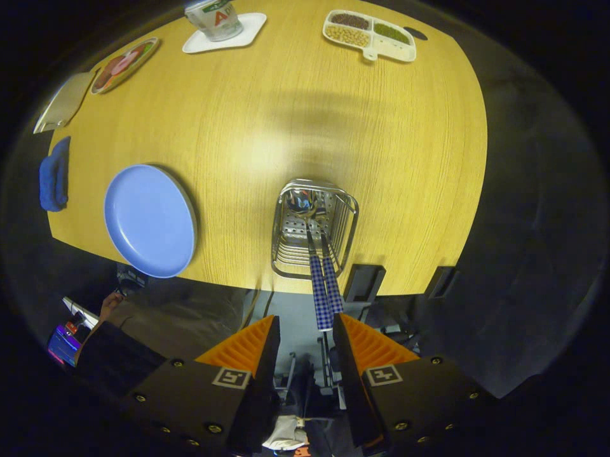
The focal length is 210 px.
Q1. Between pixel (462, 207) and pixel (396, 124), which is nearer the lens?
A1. Pixel (396, 124).

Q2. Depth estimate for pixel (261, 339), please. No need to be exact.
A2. 4 inches.

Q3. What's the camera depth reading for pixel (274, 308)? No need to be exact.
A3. 48 inches.

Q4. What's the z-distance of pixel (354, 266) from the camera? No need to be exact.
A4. 12 inches.

